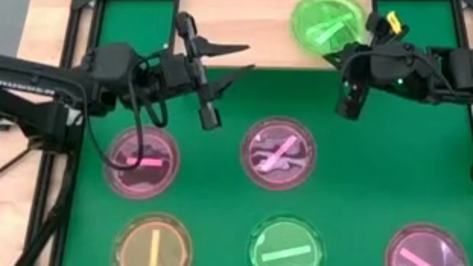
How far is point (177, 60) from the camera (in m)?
0.667
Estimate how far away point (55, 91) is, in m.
0.725
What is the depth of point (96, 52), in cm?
67.5
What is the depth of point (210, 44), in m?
0.725
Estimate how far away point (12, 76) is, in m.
0.697
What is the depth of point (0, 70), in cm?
69.2
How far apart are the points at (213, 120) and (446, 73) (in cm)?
35.0
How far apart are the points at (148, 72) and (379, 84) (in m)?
0.358
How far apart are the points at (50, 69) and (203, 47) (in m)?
0.232
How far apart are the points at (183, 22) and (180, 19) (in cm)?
0.7
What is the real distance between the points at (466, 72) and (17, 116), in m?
0.743
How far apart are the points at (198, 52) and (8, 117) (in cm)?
38.3
